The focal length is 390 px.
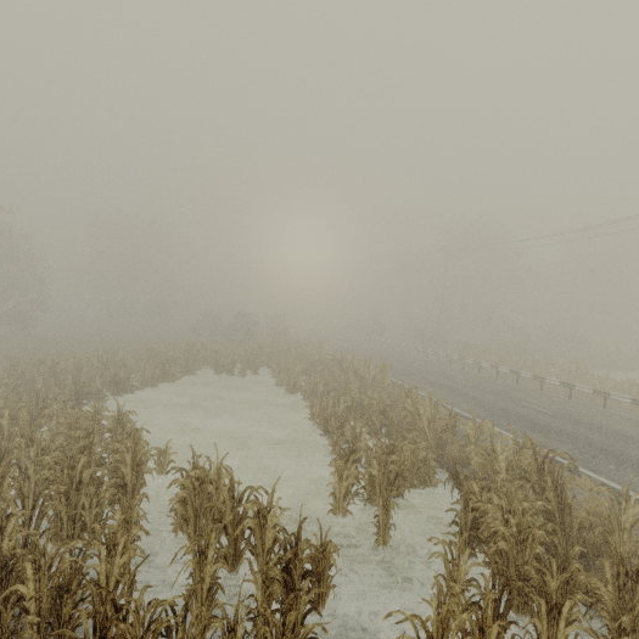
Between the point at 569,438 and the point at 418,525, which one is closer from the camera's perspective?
the point at 418,525

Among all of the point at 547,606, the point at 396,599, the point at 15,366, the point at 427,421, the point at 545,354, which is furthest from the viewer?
the point at 545,354

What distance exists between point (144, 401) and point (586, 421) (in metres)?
20.6

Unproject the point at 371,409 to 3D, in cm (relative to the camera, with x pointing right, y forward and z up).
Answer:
(205, 1500, -352)

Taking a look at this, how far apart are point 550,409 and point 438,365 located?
13.0 m

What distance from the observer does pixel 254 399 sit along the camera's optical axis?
72.3ft

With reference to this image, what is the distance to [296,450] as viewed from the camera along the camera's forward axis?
1439 centimetres

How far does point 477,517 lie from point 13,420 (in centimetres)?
1275

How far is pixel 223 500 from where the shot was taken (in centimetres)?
792

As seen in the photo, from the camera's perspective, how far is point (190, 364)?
84.9ft

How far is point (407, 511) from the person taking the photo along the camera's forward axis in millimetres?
9909

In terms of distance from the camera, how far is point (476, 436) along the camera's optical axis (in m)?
11.2

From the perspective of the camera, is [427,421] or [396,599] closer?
[396,599]

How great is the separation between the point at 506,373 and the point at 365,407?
51.4 feet

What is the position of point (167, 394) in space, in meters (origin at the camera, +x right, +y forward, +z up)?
(-8.47, 22.15, -4.26)

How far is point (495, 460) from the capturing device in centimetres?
875

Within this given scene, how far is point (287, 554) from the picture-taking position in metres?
5.66

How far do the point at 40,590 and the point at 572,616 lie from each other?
262 inches

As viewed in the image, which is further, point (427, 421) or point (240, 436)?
point (240, 436)

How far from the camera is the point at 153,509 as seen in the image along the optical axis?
9679 millimetres

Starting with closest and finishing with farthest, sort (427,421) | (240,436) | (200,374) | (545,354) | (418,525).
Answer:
1. (418,525)
2. (427,421)
3. (240,436)
4. (200,374)
5. (545,354)
